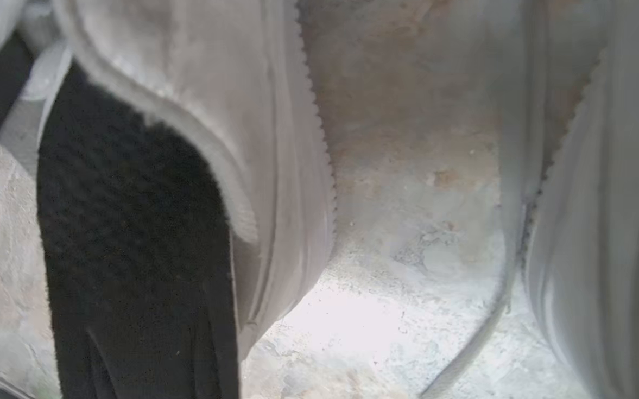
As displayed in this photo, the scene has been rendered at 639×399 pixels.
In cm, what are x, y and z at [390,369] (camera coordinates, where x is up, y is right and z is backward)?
(-8.2, 3.6, -19.4)

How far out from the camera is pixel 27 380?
32.6cm

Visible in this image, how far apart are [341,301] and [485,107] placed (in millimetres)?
99

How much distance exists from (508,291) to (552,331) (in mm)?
20

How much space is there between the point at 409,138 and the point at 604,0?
6.4cm

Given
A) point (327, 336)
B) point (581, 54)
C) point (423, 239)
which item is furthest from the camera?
point (327, 336)

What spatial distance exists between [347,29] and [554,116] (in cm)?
8.2

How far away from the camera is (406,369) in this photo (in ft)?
0.627

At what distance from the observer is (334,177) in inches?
7.33

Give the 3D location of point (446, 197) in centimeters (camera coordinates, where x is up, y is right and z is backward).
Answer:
(-0.1, 5.1, -17.4)

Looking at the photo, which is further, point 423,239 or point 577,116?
point 423,239

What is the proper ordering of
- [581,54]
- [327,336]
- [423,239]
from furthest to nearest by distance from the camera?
[327,336] → [423,239] → [581,54]

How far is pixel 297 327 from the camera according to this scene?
0.206m

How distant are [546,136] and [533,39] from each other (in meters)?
0.031

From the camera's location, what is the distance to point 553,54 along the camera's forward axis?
15.8 centimetres

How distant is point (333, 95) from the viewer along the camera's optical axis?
7.12 inches

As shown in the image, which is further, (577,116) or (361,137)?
(361,137)

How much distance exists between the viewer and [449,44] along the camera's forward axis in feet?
0.543

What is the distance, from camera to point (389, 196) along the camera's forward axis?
180 millimetres

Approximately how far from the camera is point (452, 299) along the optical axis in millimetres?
179

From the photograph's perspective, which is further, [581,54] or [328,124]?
[328,124]

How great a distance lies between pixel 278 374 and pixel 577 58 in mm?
186

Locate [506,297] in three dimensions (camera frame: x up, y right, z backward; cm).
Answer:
(-4.0, 7.5, -17.3)
